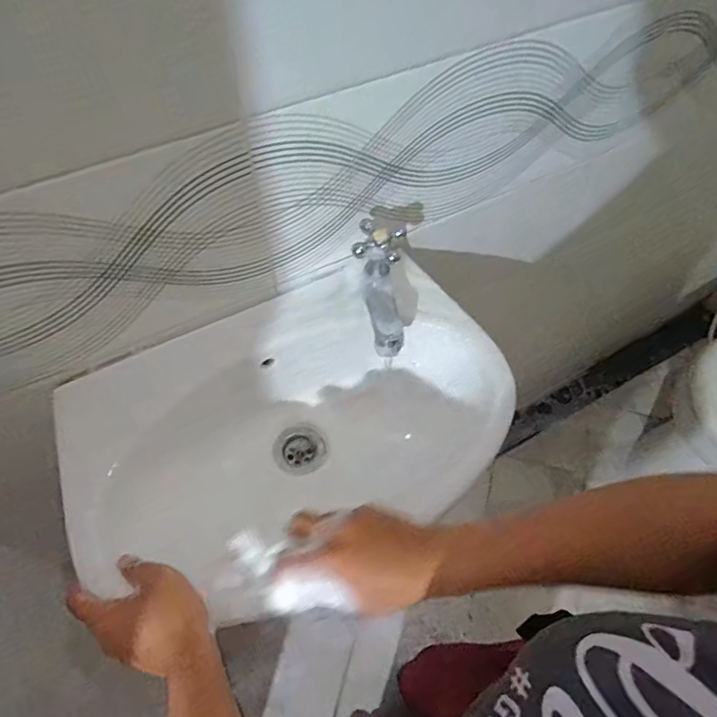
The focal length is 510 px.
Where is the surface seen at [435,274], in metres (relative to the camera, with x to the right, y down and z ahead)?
(0.242, -0.264, 1.584)

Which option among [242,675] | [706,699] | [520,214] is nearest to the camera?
[706,699]

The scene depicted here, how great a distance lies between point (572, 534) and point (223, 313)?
406 millimetres

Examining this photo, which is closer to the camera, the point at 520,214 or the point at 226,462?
the point at 226,462

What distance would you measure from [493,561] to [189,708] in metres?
0.231

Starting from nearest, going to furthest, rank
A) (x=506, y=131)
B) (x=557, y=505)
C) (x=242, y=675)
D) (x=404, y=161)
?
(x=557, y=505) → (x=404, y=161) → (x=506, y=131) → (x=242, y=675)

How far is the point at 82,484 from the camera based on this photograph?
1.536ft

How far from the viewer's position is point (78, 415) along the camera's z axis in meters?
0.491

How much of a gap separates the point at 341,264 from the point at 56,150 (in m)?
0.356

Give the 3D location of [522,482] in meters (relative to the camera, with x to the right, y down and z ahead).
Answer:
(0.482, 0.364, 1.488)

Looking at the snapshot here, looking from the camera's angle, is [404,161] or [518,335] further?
[518,335]

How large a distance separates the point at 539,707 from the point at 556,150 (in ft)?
2.012

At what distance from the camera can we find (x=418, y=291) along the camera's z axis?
0.582 meters

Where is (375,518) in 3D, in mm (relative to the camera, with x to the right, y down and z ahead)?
(14, 128, 403)

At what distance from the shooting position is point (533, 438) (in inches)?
59.79

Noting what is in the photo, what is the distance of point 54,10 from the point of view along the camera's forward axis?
0.546 m

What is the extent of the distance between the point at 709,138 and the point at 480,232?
1.014m

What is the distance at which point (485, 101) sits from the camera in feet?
1.706

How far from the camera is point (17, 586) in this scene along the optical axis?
0.611m

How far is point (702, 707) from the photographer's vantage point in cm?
18.6

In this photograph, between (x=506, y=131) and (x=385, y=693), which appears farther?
(x=385, y=693)

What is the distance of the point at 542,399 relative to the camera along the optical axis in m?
1.556

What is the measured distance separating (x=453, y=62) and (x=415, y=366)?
30.8cm
